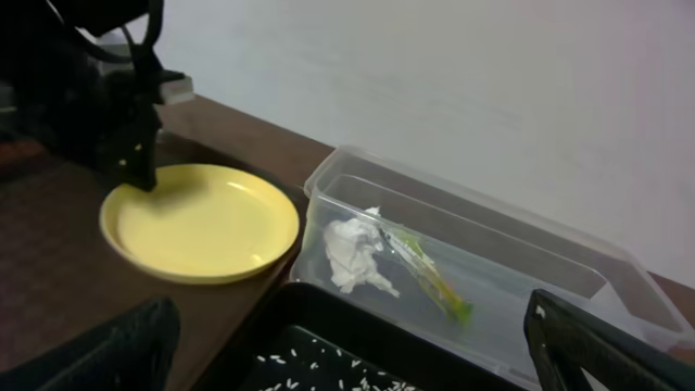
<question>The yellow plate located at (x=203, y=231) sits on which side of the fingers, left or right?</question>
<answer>left</answer>
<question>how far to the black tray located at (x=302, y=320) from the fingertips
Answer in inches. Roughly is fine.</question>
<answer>8 inches</answer>
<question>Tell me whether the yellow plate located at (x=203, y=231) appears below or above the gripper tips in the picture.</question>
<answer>above</answer>
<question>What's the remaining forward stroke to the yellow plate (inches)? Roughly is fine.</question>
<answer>9 inches</answer>
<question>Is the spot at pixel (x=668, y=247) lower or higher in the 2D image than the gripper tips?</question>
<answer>higher</answer>
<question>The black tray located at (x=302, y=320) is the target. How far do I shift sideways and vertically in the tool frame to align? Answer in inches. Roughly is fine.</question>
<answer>left: 1 inch, down: 6 inches</answer>
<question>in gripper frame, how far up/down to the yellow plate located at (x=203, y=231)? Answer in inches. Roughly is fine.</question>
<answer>down: 4 inches</answer>
